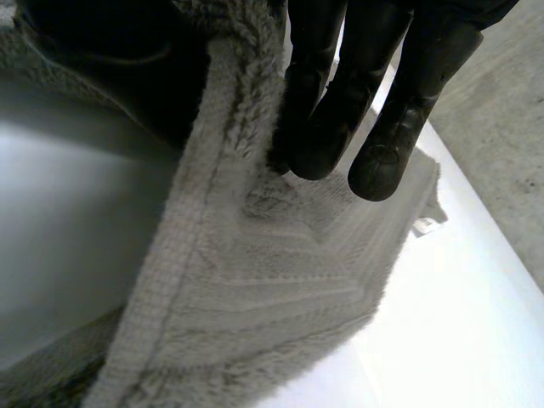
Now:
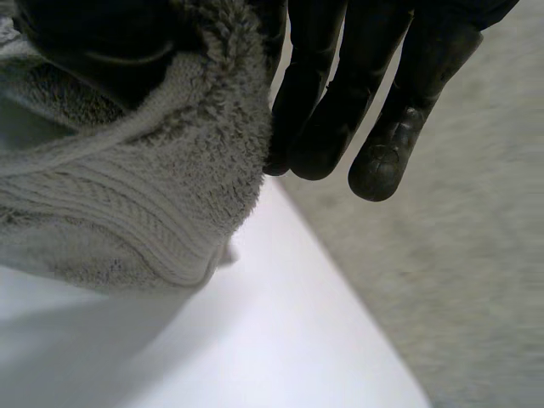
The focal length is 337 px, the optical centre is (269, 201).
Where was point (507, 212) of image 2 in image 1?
out of view
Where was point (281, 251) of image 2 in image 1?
[473, 236]
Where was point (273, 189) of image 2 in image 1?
[452, 165]
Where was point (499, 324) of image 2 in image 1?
out of view
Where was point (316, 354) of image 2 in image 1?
[527, 373]
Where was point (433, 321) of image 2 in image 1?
out of view
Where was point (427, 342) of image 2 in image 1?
out of view
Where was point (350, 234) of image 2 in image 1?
out of view
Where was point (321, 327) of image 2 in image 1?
[526, 340]
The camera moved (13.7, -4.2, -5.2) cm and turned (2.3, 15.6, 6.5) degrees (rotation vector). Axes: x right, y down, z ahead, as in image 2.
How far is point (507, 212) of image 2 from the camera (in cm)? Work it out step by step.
In image 1: out of view, so can't triangulate
Depth ≈ 56.5 cm
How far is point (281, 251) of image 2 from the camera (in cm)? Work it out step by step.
In image 1: (473, 236)
Lens distortion: small
Without the rotation = (473, 236) rotated by (-2.3, -15.6, -6.5) degrees = (367, 229)
Disparity in x = 367 - 281 = 86 px
Pixels from centre = 367 - 269 = 98 px
Depth = (focal length × move right - pixels from centre × move ahead) / disparity = (337 × 13.7 - 98 × (-5.2)) / 86 = (4616.9 - (-509.6)) / 86 = 5126.5 / 86 = 59.6 cm
